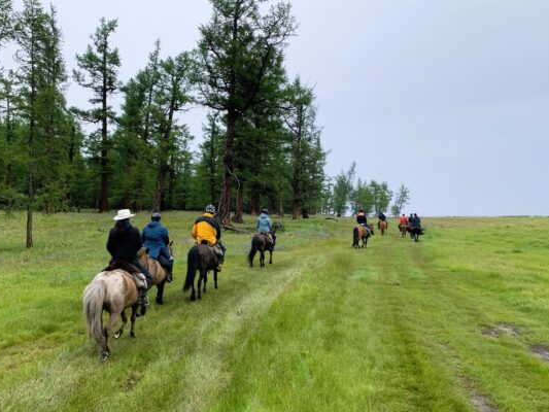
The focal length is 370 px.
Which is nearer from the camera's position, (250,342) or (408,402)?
(408,402)

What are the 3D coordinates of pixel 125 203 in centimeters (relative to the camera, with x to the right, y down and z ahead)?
(-2065, -36, 5050)

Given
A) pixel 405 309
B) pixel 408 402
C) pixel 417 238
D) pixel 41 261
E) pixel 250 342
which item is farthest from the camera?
pixel 417 238

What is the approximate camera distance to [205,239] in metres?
12.2

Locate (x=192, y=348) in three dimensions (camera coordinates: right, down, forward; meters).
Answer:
(-1.56, 2.69, 6.94)

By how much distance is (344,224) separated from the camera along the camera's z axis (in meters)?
53.2

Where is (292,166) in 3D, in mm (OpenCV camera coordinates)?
(2327, -5344, 49904)

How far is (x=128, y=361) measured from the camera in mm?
6345

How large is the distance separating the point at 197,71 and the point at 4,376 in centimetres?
2877

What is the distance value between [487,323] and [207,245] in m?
8.23

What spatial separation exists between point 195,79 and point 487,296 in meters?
26.3

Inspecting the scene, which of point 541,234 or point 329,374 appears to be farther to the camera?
point 541,234

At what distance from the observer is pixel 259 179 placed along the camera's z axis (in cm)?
3647

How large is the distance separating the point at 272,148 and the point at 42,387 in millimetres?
33429

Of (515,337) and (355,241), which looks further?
(355,241)

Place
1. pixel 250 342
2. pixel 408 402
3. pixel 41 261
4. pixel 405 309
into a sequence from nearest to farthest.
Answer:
1. pixel 408 402
2. pixel 250 342
3. pixel 405 309
4. pixel 41 261

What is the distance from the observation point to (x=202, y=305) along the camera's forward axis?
10382 mm

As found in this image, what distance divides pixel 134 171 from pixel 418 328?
37.9 meters

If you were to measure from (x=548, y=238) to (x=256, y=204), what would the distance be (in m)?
32.4

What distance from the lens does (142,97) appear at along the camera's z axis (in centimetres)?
4327

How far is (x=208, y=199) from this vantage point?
208 feet

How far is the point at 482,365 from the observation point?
6950mm

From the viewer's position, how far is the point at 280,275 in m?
15.0
